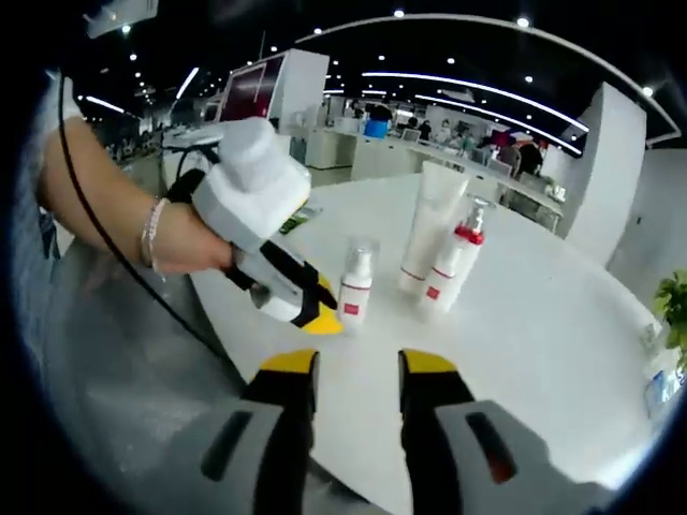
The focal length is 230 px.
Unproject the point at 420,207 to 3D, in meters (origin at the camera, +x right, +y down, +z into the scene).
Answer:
(0.082, -0.056, 0.268)

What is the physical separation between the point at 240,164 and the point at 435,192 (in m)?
0.21

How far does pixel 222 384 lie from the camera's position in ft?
0.57

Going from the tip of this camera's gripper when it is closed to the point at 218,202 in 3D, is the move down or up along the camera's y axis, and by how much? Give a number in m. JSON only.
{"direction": "up", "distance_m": 0.085}

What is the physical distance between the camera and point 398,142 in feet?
9.18

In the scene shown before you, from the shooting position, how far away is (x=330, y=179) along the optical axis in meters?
3.26

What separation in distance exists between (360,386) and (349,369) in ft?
0.08

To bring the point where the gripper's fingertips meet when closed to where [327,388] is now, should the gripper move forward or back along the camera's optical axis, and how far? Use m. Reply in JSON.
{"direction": "forward", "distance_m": 0.067}

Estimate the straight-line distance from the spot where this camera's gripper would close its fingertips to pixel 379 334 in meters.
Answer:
0.14

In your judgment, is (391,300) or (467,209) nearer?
(467,209)

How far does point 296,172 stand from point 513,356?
348mm

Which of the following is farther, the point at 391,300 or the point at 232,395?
the point at 391,300

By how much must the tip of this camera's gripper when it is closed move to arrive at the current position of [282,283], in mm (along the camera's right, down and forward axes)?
(-68, -30, 44)

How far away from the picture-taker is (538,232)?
2.340ft

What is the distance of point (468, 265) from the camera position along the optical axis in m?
0.24

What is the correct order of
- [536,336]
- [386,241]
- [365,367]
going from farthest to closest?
[386,241] > [536,336] > [365,367]

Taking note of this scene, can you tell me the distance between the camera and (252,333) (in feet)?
0.77

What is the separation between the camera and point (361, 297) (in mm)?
211

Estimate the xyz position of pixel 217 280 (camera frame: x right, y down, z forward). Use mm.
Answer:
(-208, 43, 294)

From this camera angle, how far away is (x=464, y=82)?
3.23 meters

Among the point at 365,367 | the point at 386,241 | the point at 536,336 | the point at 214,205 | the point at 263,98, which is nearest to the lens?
the point at 214,205

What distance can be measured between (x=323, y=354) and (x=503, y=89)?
506.7 cm

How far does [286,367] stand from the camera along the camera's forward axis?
3.42 inches

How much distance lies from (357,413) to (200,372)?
0.17 meters

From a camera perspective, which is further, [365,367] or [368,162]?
[368,162]

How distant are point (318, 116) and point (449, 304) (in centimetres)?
429.4

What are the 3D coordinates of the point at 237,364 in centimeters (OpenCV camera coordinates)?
(-12.5, 12.0, 19.5)
